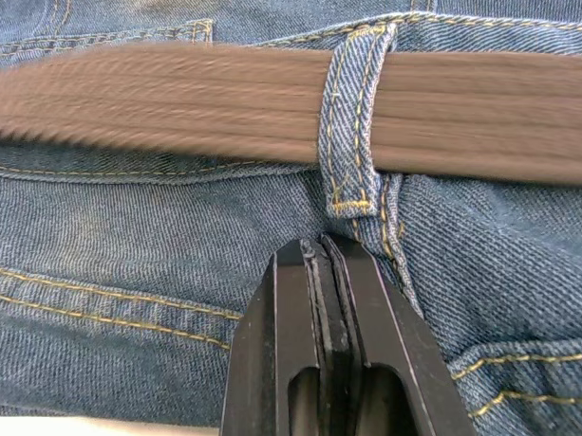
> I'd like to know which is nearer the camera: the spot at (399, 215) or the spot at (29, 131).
the spot at (399, 215)
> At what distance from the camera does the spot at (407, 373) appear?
5.6 centimeters
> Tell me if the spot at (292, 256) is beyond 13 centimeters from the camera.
no
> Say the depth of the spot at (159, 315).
9.6 centimeters
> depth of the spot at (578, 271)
7.5 centimeters
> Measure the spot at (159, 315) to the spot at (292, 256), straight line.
4.1 centimeters
